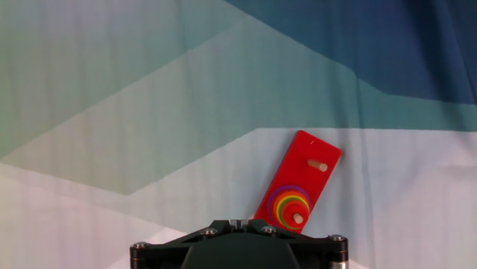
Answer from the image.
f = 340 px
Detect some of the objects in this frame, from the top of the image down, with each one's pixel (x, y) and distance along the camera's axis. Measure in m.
1. red wooden peg board: [294, 171], 0.402 m
2. colorful stacking ring: [288, 206], 0.364 m

